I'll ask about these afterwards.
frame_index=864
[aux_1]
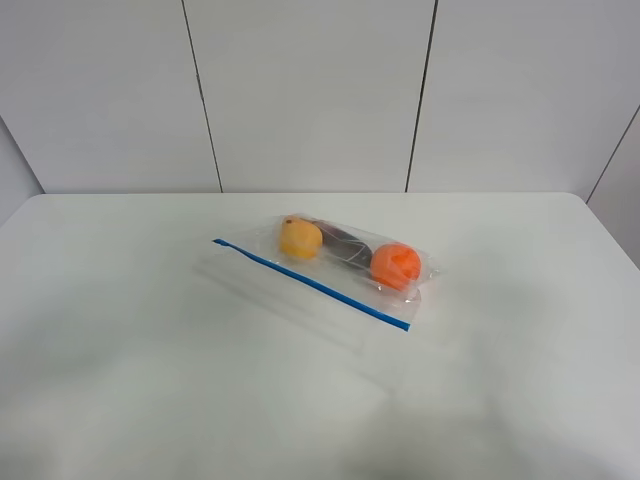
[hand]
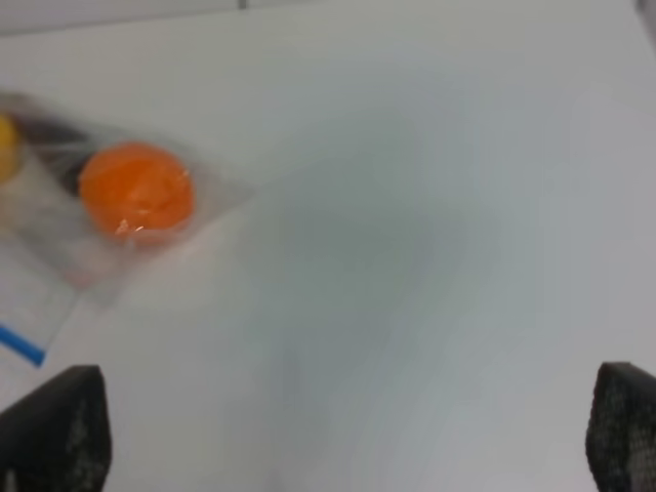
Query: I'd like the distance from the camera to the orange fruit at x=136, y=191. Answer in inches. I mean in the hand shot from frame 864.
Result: 16.9 in.
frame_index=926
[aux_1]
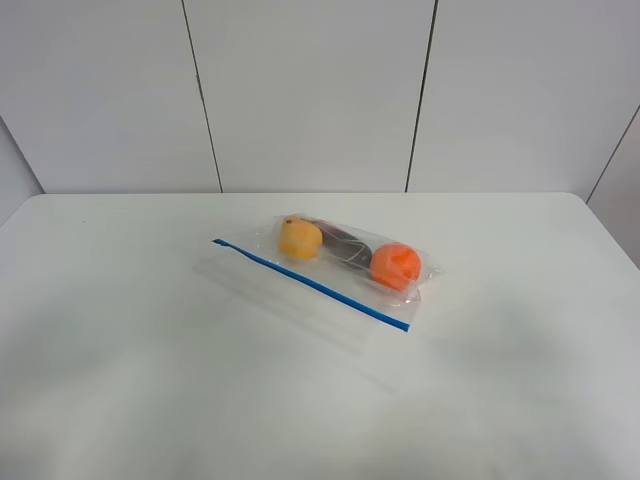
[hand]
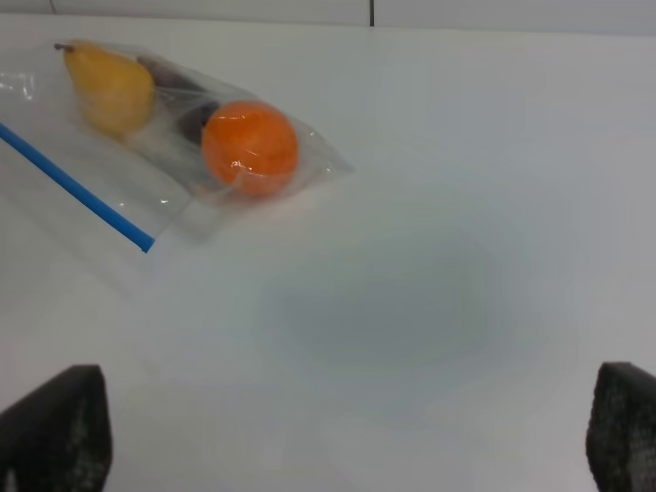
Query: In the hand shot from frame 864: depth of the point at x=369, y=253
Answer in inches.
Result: 17.9 in.
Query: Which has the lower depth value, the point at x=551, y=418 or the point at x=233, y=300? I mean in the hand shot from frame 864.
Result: The point at x=551, y=418.
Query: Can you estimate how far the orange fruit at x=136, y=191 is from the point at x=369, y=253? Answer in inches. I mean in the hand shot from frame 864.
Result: 6.7 in.
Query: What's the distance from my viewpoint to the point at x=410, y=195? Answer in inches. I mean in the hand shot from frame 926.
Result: 19.7 in.
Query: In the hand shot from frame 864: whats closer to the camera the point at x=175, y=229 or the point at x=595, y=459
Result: The point at x=595, y=459.
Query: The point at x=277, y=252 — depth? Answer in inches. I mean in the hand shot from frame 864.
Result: 18.3 in.
